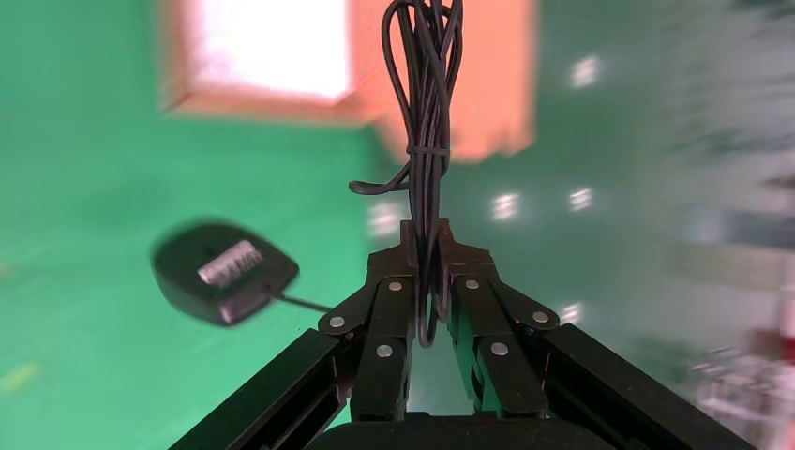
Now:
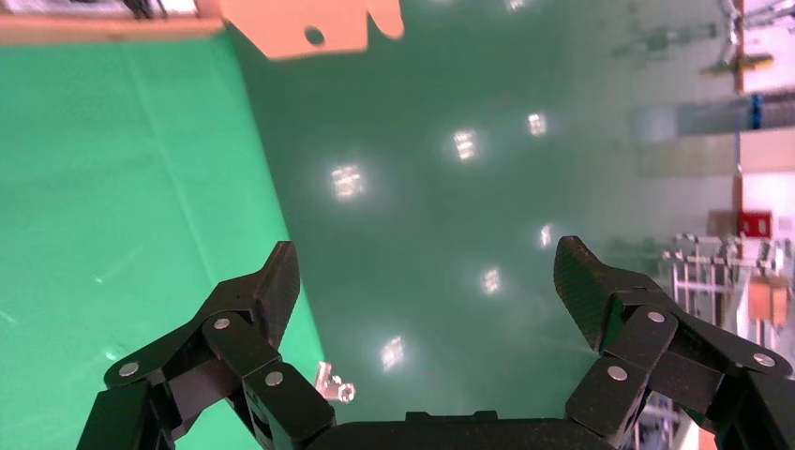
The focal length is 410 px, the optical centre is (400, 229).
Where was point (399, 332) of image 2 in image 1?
hidden
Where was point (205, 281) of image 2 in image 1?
hidden
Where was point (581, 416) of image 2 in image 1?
on the gripper
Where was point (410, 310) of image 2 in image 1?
hidden
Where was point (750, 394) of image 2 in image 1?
on the gripper
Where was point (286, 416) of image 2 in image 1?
on the gripper
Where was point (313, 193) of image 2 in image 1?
hidden
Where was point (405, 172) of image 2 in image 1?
hidden
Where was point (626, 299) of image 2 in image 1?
on the gripper
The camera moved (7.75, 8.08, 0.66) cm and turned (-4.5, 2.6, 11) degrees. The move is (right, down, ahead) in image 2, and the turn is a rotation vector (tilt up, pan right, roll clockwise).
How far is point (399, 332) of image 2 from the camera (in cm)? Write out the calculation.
In image 1: hidden, so can't triangulate
Depth by eye: about 64.7 cm
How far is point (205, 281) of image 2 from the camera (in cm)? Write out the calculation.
In image 1: hidden, so can't triangulate
Depth by eye: about 43.4 cm
